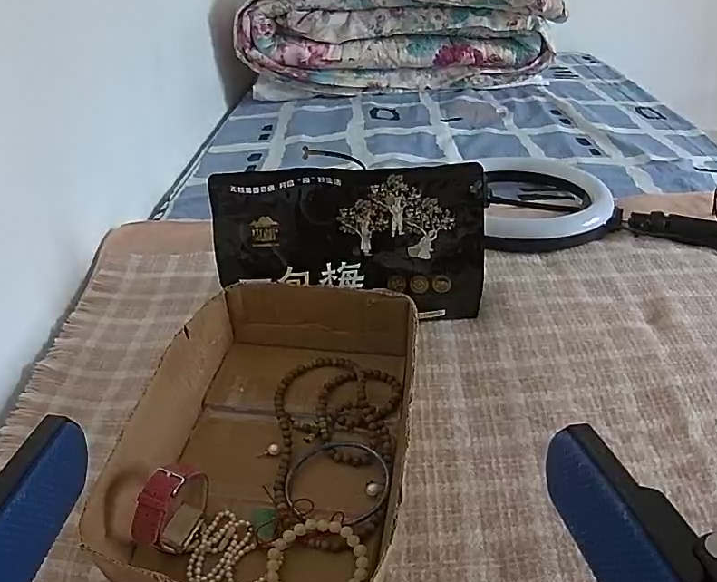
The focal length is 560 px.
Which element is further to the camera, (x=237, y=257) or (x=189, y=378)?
(x=237, y=257)

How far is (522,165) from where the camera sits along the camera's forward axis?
0.777 metres

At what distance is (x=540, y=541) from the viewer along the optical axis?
32.0cm

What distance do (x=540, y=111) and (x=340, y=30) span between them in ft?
1.513

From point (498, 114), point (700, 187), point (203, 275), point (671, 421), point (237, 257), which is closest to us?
point (671, 421)

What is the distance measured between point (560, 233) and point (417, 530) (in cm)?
37.7

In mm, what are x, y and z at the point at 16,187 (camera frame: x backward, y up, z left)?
(-468, 100, 333)

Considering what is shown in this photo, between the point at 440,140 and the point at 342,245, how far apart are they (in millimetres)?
521

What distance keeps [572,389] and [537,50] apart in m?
0.992

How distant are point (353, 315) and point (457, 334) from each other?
10.3cm

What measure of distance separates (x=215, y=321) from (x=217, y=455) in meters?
0.119

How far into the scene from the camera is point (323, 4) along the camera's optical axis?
1.078m

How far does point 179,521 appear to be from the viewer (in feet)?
1.069

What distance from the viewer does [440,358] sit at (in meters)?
0.474

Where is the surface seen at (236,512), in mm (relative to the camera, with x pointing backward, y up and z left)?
(-348, -149, 79)

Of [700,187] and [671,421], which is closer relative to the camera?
[671,421]

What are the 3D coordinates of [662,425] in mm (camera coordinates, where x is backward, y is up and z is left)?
(-386, -107, -240)

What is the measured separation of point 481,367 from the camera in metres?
0.460

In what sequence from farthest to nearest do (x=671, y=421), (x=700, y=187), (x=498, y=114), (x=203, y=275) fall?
(x=498, y=114) → (x=700, y=187) → (x=203, y=275) → (x=671, y=421)

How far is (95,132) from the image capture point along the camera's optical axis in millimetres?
623

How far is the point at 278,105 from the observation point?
1.196m

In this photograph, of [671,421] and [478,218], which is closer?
[671,421]

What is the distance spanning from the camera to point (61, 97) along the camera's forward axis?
54.0 cm
